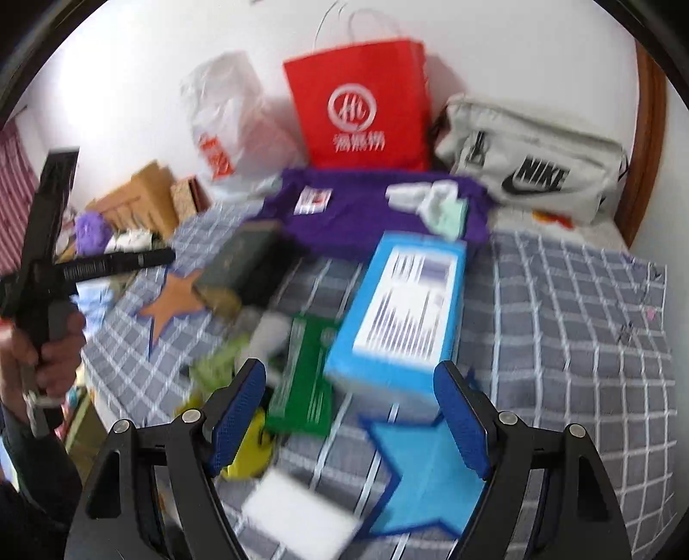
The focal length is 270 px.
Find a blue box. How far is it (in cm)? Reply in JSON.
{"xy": [398, 329], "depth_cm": 19.6}
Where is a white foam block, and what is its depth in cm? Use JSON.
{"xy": [280, 508], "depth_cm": 14.0}
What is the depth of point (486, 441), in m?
0.062
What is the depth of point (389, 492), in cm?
16.1
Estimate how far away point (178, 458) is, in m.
0.050
